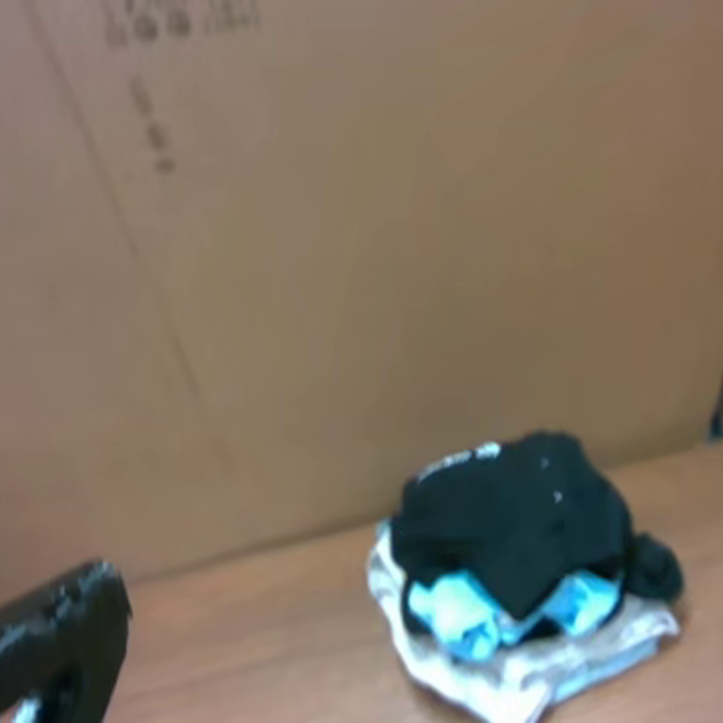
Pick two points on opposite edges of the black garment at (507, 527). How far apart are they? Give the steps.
Actual size ≈ 24.0 cm
Edges: (391, 543), (628, 512)
Size in pixels = √((628 - 391)² + (543 - 512)²) = 239 px
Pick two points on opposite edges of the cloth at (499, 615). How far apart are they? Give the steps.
Actual size ≈ 18.7 cm
Edges: (414, 615), (609, 615)
Size in pixels = 609 - 414 = 195 px
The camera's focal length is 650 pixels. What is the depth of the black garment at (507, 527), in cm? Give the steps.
Distance from the camera = focal length · actual size / size in pixels = 650 · 24.0 / 239 = 65.3 cm
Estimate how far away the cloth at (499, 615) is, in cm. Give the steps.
Distance from the camera = focal length · actual size / size in pixels = 650 · 18.7 / 195 = 62.3 cm
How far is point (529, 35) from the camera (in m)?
0.55
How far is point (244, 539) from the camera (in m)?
0.84
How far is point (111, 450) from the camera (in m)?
0.70
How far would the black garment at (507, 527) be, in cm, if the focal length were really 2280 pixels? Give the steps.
Distance from the camera = focal length · actual size / size in pixels = 2280 · 24.0 / 239 = 229.0 cm
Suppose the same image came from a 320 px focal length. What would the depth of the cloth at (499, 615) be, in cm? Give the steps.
Distance from the camera = focal length · actual size / size in pixels = 320 · 18.7 / 195 = 30.7 cm
